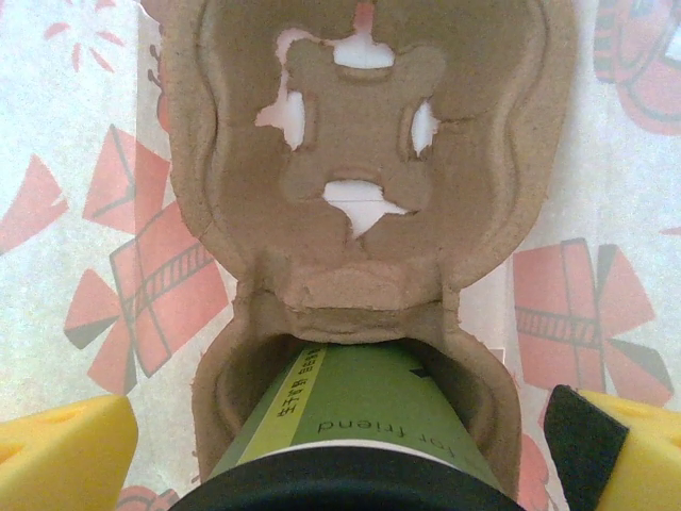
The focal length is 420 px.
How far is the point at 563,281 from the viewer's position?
0.18 m

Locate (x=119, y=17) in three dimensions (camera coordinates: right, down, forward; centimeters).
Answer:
(-8.1, -8.9, 15.5)

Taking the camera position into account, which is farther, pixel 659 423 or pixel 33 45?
pixel 33 45

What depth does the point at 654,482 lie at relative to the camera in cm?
6.3

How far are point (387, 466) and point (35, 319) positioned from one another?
0.673ft

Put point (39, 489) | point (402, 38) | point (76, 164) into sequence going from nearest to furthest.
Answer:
1. point (39, 489)
2. point (402, 38)
3. point (76, 164)

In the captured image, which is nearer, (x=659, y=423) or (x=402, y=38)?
(x=659, y=423)

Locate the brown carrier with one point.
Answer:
(362,138)

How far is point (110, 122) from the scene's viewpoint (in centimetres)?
16.9

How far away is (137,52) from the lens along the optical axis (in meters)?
0.16

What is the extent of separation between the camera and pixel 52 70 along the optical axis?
0.16 m

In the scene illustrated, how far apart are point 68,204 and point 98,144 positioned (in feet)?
0.10

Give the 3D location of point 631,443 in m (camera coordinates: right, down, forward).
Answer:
(0.049, 0.031, 0.068)

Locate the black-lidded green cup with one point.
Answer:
(362, 389)

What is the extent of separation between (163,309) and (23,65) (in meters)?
0.11

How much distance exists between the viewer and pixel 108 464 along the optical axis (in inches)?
3.31

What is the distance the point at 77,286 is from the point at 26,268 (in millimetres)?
24

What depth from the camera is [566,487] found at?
8.7 centimetres

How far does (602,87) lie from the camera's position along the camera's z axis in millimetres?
155
